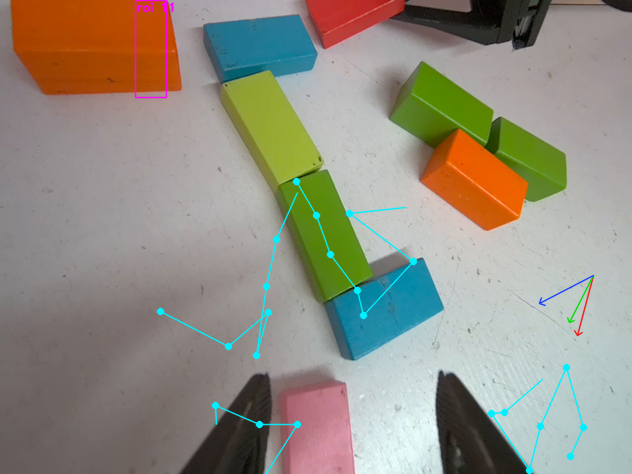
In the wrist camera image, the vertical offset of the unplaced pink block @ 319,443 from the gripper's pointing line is six centimetres down.
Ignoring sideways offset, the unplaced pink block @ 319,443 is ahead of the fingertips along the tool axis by two centimetres.
